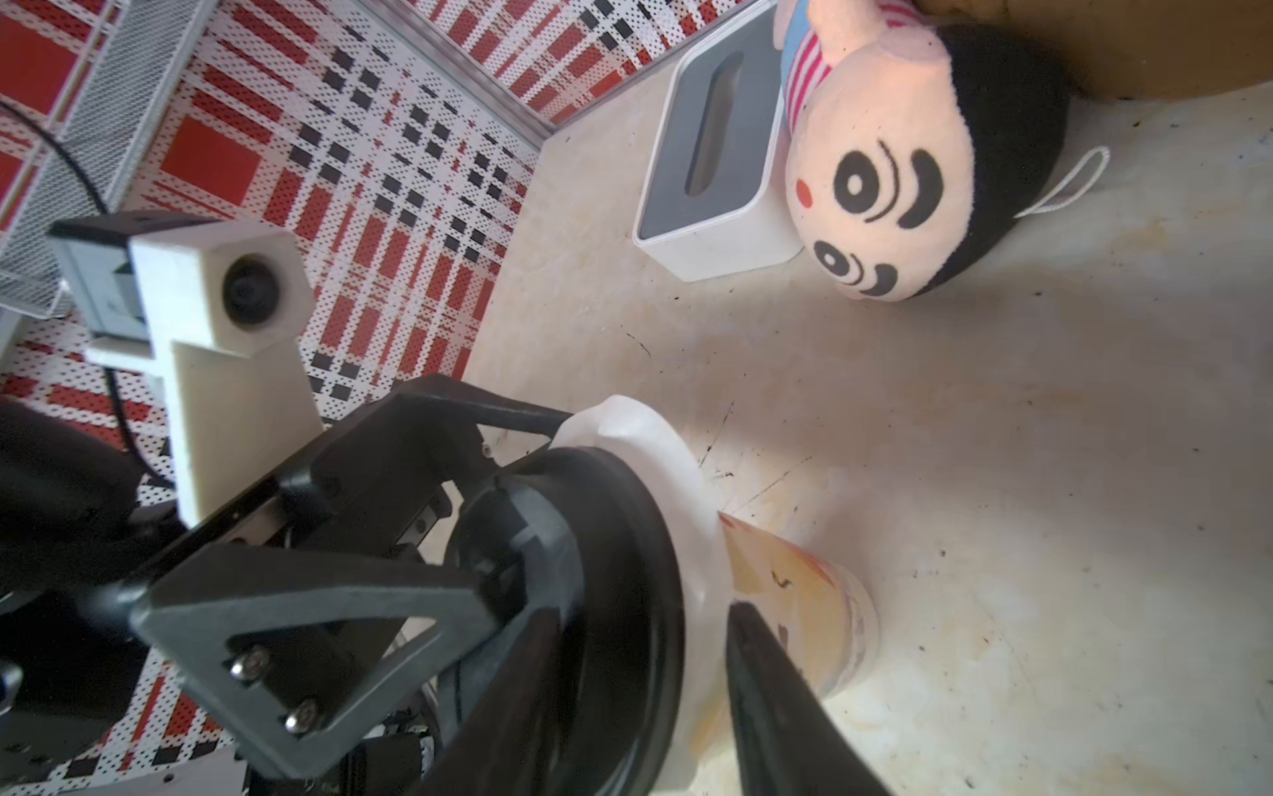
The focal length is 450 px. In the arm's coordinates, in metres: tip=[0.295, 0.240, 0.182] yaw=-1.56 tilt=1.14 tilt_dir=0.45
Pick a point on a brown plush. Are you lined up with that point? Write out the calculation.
Brown plush: pixel (1134, 48)
Going straight down, the gripper lands at: (643, 645)
Offset right in the image ≈ 0.152 m
Offset up in the image ≈ 0.193 m
Image right, in the arm's axes = (cos(yaw), sin(yaw)) = (cos(-1.56), sin(-1.56)) = (0.011, -1.000)
Image up, in the arm's axes = (-sin(yaw), cos(yaw)) = (1.000, 0.011)
Move = offset right × image right + offset up × image up = 0.152 × (0.011, -1.000) + 0.193 × (1.000, 0.011) = (0.195, -0.150) m
New position = tip + move = (0.295, 0.240) + (0.195, -0.150) = (0.490, 0.090) m
Distance to move = √(0.195² + (-0.150)²) = 0.246 m
Lined up (within 0.02 m)? 0.246 ≥ 0.02, so no
